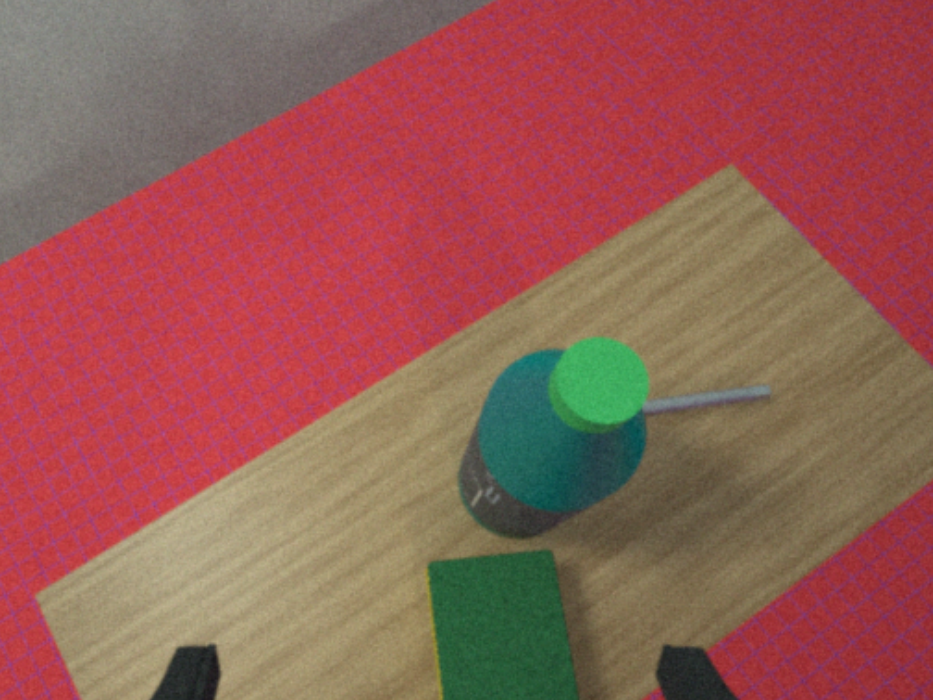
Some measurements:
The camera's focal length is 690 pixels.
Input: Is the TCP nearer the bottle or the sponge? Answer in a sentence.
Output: It would be the bottle.
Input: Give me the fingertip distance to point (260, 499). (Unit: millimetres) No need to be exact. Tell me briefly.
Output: 278 mm in a straight line.
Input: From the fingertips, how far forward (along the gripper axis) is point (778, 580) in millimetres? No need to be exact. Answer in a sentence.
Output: It's 185 mm.
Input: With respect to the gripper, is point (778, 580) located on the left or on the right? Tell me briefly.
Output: Hmm, right.
